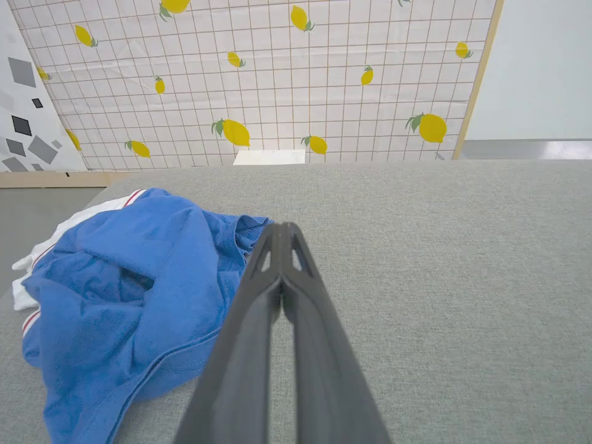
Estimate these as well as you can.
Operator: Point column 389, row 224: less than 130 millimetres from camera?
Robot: no
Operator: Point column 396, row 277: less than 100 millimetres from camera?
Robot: no
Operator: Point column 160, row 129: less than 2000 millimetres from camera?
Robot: yes
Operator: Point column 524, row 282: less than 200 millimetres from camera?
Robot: no
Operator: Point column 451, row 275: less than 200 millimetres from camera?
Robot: no
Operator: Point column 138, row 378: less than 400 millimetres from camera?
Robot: yes
